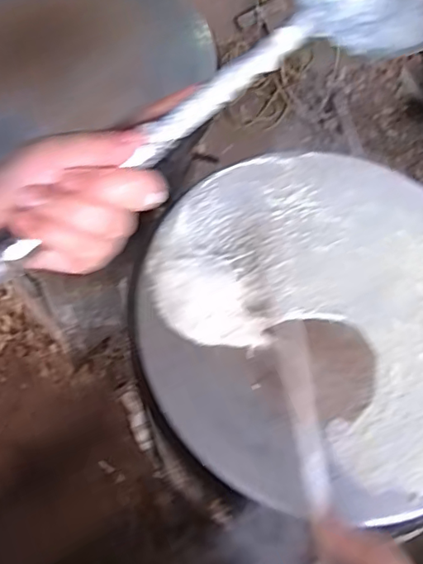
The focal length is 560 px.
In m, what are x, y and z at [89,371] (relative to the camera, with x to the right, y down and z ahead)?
(-0.284, 0.206, 1.304)

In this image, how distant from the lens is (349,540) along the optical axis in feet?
1.34

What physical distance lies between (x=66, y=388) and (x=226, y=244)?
2.859 feet

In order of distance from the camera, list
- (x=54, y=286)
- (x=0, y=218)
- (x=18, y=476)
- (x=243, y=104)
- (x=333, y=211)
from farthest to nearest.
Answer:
(x=243, y=104)
(x=18, y=476)
(x=54, y=286)
(x=333, y=211)
(x=0, y=218)

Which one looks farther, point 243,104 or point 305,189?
point 243,104

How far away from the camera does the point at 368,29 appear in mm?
296

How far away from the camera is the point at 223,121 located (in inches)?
65.40

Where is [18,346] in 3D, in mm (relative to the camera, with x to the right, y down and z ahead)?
(-461, 153, 1325)

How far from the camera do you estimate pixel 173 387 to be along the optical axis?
50.9cm

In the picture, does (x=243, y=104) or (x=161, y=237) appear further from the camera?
(x=243, y=104)

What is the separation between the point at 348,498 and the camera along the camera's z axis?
485mm

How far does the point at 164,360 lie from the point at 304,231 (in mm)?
195

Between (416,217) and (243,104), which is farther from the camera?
(243,104)

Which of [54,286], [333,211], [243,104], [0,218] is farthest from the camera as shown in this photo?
[243,104]

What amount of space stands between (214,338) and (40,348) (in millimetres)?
916

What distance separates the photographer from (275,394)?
505 millimetres

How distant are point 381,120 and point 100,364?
1.10 meters

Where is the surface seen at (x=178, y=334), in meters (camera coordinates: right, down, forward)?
(-0.031, 0.048, 0.521)

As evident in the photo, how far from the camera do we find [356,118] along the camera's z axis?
1.68 meters

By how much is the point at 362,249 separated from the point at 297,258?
6.9 centimetres

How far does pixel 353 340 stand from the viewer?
53.1 cm

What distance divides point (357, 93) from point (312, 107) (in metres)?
0.14

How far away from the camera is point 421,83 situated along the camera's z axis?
67.77 inches
